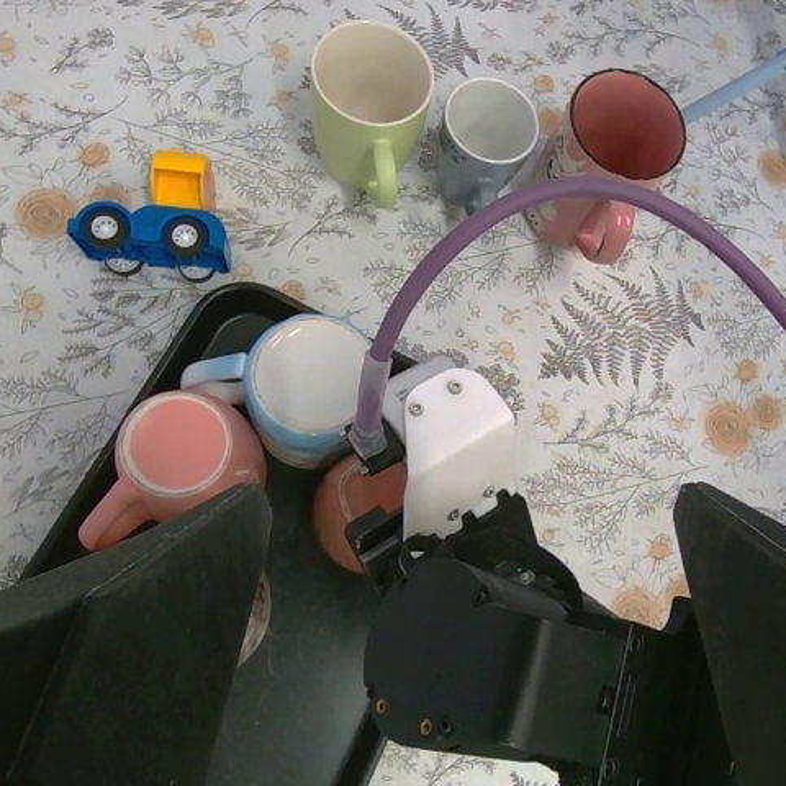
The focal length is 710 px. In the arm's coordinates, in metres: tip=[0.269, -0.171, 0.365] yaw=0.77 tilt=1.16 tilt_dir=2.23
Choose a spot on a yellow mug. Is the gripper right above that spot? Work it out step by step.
Yellow mug: at (369, 66)
Spot straight below the gripper: (349, 562)
Offset right in the picture ≈ -0.012 m (as if seen from straight overhead; perspective puts the point's pixel right of the landing spot)
Offset up in the picture ≈ 0.336 m
Picture right, in the arm's axes = (cos(yaw), sin(yaw)) = (cos(0.77), sin(0.77)) = (0.718, 0.696)
Picture up, in the arm's axes = (-sin(yaw), cos(yaw)) = (-0.696, 0.718)
Move = offset right * picture right + offset up * picture up = -0.012 * (0.718, 0.696) + 0.336 * (-0.696, 0.718) = (-0.242, 0.233) m
Target = tip + move = (0.269, -0.171) + (-0.242, 0.233) = (0.027, 0.062) m
Length of the move = sqrt((-0.242)^2 + 0.233^2) = 0.336 m
Lined up (within 0.02 m)? 0.336 >= 0.02, so no
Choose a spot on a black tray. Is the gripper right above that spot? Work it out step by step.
Black tray: at (297, 736)
Spot straight below the gripper: (349, 562)
Offset right in the picture ≈ -0.027 m
Offset up in the picture ≈ -0.109 m
Picture right, in the arm's axes = (cos(yaw), sin(yaw)) = (cos(0.77), sin(0.77)) = (0.718, 0.696)
Picture up, in the arm's axes = (-sin(yaw), cos(yaw)) = (-0.696, 0.718)
Move = offset right * picture right + offset up * picture up = -0.027 * (0.718, 0.696) + (-0.109) * (-0.696, 0.718) = (0.056, -0.097) m
Target = tip + move = (0.269, -0.171) + (0.056, -0.097) = (0.325, -0.268) m
Length of the move = sqrt(0.056^2 + (-0.097)^2) = 0.112 m
Lined up (within 0.02 m)? 0.112 >= 0.02, so no
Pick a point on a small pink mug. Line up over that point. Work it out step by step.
Small pink mug: at (619, 140)
Spot straight below the gripper: (349, 562)
Offset right in the picture ≈ 0.176 m
Offset up in the picture ≈ 0.309 m
Picture right, in the arm's axes = (cos(yaw), sin(yaw)) = (cos(0.77), sin(0.77)) = (0.718, 0.696)
Picture up, in the arm's axes = (-sin(yaw), cos(yaw)) = (-0.696, 0.718)
Move = offset right * picture right + offset up * picture up = 0.176 * (0.718, 0.696) + 0.309 * (-0.696, 0.718) = (-0.089, 0.344) m
Target = tip + move = (0.269, -0.171) + (-0.089, 0.344) = (0.180, 0.173) m
Length of the move = sqrt((-0.089)^2 + 0.344^2) = 0.355 m
Lined up to begin with (within 0.02 m)? 0.355 >= 0.02, so no
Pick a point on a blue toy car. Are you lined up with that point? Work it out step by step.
Blue toy car: at (162, 236)
Spot straight below the gripper: (349, 562)
Offset right in the picture ≈ -0.134 m
Offset up in the picture ≈ 0.198 m
Picture right, in the arm's axes = (cos(yaw), sin(yaw)) = (cos(0.77), sin(0.77)) = (0.718, 0.696)
Picture up, in the arm's axes = (-sin(yaw), cos(yaw)) = (-0.696, 0.718)
Move = offset right * picture right + offset up * picture up = -0.134 * (0.718, 0.696) + 0.198 * (-0.696, 0.718) = (-0.234, 0.049) m
Target = tip + move = (0.269, -0.171) + (-0.234, 0.049) = (0.035, -0.122) m
Length of the move = sqrt((-0.234)^2 + 0.049^2) = 0.239 m
Lined up (within 0.02 m)? 0.239 >= 0.02, so no
